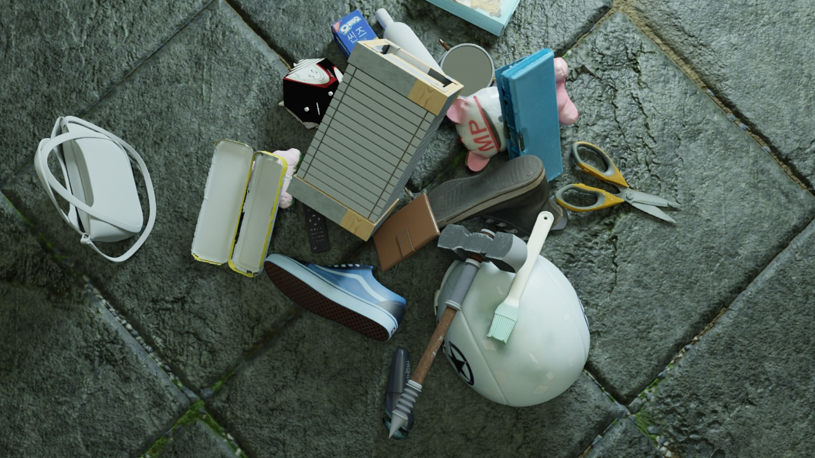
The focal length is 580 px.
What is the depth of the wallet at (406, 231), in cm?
94.4
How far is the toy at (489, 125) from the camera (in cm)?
96.5
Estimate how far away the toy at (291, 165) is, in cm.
97.5
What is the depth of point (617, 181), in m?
0.993
